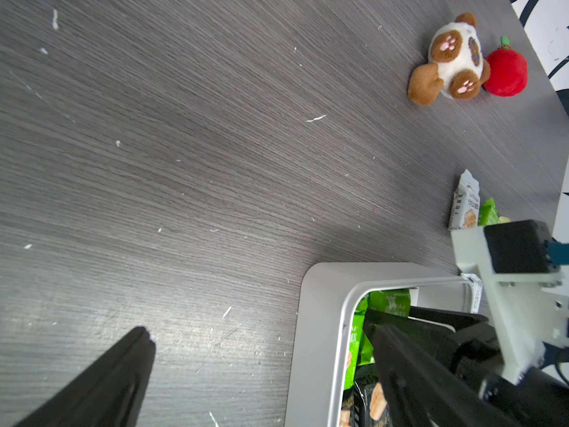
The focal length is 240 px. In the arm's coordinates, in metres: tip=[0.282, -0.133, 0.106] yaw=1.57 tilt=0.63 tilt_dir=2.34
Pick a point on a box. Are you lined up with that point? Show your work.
Box: pixel (317, 333)
Spot straight below the gripper: (197, 275)
Error right in the image ≈ 0.089 m
Error up in the image ≈ -0.049 m
Image right, in the arm's axes = (cos(yaw), sin(yaw)) = (cos(1.57), sin(1.57)) = (0.001, 1.000)
Image up, in the arm's axes = (-sin(yaw), cos(yaw)) = (-1.000, 0.001)
Move = error right × image right + error up × image up = 0.089 × (0.001, 1.000) + (-0.049) × (-1.000, 0.001) = (0.049, 0.089) m
Goal = tip + move = (0.282, -0.133) + (0.049, 0.089) = (0.331, -0.044) m
Length of the move = √(0.049² + 0.089²) = 0.102 m
Lined up (within 0.02 m)? 0.102 ≥ 0.02, so no
